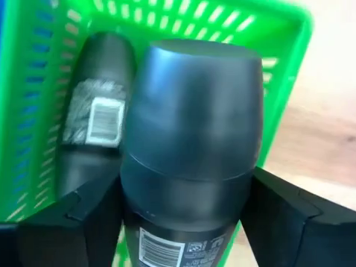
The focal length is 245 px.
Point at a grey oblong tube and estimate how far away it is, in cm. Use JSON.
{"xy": [192, 126], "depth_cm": 6.5}
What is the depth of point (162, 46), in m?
0.07
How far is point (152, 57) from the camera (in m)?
0.07
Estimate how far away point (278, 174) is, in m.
0.17
